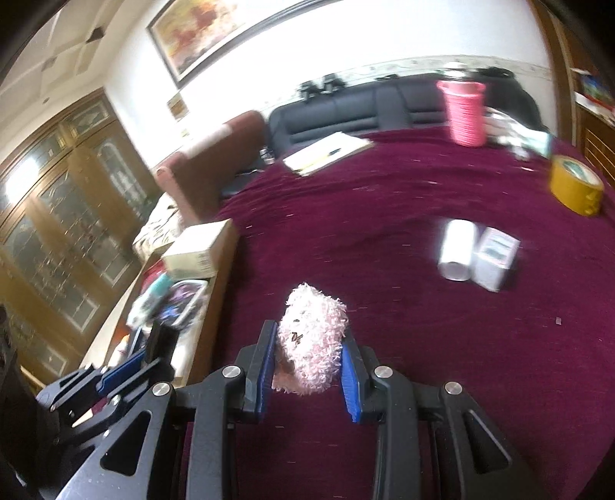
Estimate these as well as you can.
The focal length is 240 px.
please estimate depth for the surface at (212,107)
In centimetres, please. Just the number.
174.5
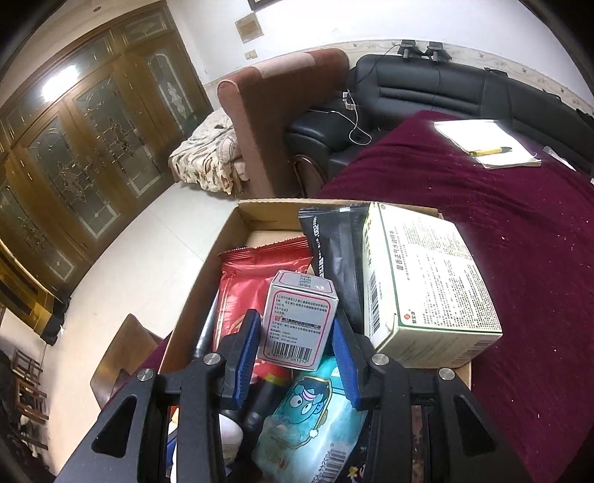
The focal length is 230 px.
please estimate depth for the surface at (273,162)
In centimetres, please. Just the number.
121.1
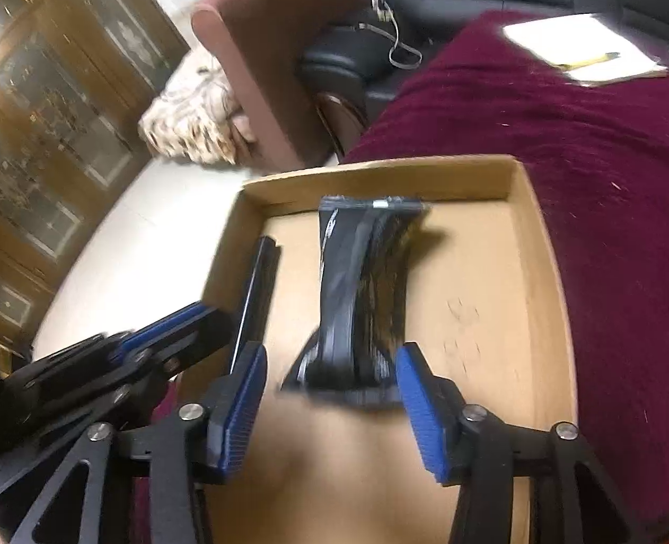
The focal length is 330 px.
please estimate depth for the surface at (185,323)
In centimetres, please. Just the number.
13.1
